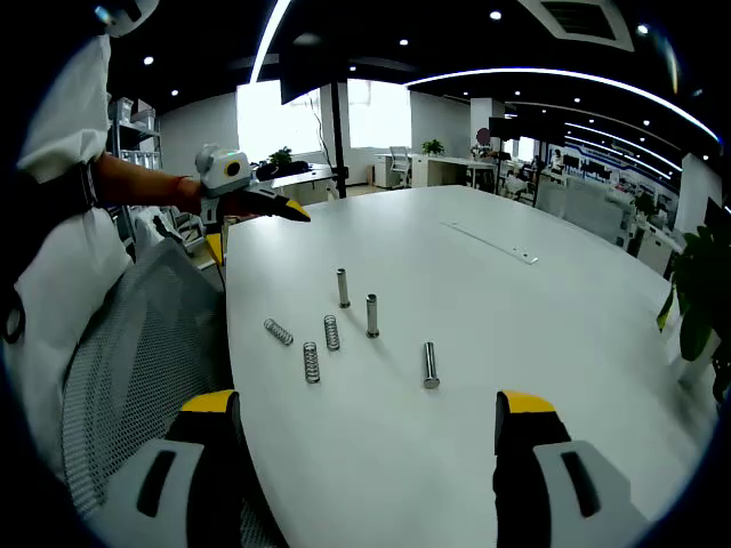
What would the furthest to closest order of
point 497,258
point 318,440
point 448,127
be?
point 448,127 → point 497,258 → point 318,440

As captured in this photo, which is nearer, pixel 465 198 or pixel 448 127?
pixel 465 198

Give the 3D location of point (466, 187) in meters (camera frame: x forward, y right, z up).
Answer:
(1.176, 0.534, 0.527)

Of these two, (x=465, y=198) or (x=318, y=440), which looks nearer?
(x=318, y=440)

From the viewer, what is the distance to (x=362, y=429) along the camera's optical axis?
0.637 feet

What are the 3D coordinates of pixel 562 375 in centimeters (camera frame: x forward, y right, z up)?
(21.1, 23.8, -11.2)

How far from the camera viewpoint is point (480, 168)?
10.277ft

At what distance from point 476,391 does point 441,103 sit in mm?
6609

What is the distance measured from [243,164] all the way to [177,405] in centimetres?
32.0

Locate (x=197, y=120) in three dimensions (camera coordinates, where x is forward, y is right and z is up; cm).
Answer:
(275.0, -309.4, 294.7)

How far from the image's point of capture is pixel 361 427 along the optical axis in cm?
19.6

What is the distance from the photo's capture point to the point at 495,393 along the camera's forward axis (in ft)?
0.697

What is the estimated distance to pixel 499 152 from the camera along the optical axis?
9.841 feet

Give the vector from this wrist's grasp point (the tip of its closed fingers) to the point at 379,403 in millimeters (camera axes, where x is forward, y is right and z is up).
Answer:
(92, 7, -56)

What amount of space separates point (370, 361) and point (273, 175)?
2256 mm

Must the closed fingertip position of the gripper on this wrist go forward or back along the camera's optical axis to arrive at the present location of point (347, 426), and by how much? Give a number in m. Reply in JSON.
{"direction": "forward", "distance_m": 0.071}

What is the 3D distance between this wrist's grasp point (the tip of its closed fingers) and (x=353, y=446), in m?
0.100

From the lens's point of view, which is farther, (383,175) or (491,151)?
(383,175)

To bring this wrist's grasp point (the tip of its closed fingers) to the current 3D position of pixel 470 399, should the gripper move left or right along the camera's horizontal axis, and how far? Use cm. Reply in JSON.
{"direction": "right", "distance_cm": 9.9}

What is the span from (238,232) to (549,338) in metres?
0.840

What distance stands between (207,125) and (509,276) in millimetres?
4933

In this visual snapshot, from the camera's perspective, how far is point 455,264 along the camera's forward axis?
449 mm

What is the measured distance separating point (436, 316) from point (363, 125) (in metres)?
5.273

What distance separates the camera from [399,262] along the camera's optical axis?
0.462 meters

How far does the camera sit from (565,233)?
2.050 ft

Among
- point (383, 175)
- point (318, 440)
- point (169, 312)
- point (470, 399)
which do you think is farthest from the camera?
point (383, 175)

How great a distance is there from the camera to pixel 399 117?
4.496 meters
